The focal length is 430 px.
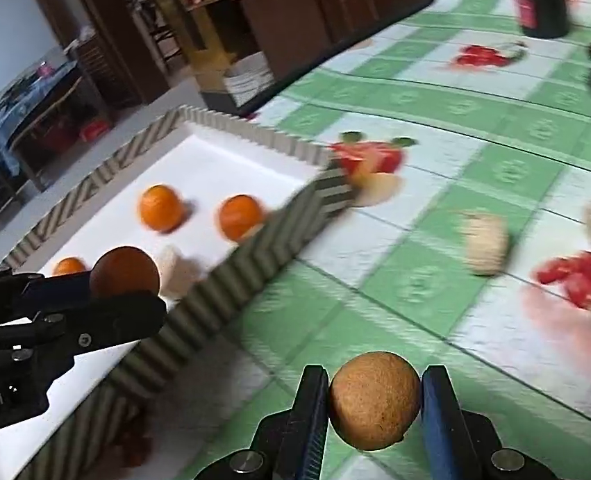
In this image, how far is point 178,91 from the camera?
135.92 inches

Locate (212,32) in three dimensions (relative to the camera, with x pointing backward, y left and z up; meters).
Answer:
(-1.952, 0.446, 1.037)

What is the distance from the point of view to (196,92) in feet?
10.44

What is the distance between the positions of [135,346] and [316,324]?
0.302 feet

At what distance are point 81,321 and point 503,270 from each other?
18.5 cm

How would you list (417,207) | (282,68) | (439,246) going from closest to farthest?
(439,246) → (417,207) → (282,68)

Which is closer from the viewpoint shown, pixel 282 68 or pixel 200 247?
pixel 200 247

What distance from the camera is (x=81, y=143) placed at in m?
3.65

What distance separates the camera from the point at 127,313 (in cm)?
15.4

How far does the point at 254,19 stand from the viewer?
5.113 feet

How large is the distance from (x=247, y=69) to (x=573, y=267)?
6.462 feet

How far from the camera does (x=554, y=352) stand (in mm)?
150

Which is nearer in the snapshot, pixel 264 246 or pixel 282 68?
pixel 264 246

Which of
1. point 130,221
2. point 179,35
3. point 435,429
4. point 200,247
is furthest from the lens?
point 179,35

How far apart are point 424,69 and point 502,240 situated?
256mm

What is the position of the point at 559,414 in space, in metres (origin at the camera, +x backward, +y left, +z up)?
(-0.132, -0.100, -0.067)

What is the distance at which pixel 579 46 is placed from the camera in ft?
1.05

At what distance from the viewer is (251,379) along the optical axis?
0.20m

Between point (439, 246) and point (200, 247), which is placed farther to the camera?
point (200, 247)

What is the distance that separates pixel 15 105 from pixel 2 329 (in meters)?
3.86

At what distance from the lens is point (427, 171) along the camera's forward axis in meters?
0.26

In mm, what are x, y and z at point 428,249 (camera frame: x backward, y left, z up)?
(-217, -70, -4)

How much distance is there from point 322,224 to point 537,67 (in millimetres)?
248
